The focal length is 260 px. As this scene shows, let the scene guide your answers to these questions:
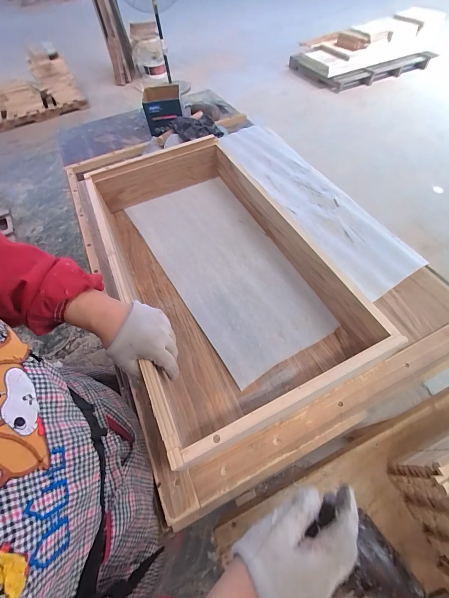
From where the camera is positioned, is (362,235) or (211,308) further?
(362,235)

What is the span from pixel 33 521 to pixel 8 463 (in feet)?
0.131

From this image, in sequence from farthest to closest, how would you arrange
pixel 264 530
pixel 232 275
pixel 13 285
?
pixel 232 275, pixel 13 285, pixel 264 530

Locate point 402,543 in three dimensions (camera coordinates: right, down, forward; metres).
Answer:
(0.263, 0.361, 0.389)

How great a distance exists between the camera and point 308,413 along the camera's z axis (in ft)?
1.371

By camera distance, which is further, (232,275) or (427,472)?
(232,275)

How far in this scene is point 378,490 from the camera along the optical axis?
420 millimetres

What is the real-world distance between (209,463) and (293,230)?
1.461 ft

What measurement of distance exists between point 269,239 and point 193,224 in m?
0.207

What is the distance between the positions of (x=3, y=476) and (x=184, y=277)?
47.2 centimetres

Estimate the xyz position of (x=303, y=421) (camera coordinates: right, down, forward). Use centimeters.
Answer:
(12.5, 19.1, 41.4)

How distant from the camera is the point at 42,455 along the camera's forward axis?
200mm

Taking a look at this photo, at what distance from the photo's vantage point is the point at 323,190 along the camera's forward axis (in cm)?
74.3

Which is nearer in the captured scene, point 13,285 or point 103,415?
point 13,285

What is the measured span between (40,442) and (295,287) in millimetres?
487

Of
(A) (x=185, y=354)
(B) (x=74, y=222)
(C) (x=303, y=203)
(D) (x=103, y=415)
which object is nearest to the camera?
(D) (x=103, y=415)

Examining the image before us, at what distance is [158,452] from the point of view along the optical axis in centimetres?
40.3

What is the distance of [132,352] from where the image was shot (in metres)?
0.370

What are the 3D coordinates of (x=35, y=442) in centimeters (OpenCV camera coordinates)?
(-13.9, 10.6, 20.0)

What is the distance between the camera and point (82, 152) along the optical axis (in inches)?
40.50

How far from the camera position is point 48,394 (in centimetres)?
23.0

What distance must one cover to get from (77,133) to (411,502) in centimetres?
154.3

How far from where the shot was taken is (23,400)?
207 mm
